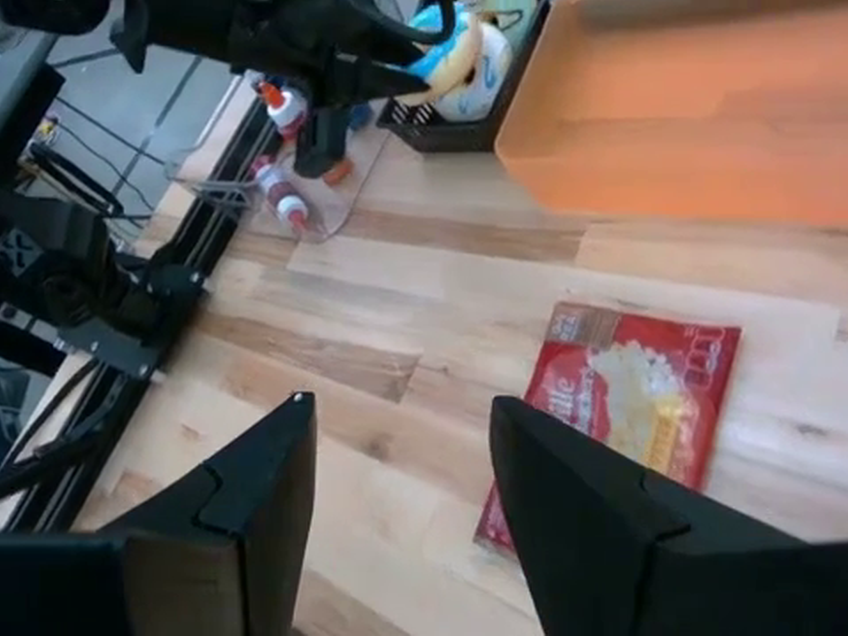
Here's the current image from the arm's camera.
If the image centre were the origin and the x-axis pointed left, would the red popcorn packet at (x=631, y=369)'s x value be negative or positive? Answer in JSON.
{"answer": "negative"}

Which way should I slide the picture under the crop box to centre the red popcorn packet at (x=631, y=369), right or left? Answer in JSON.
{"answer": "left"}

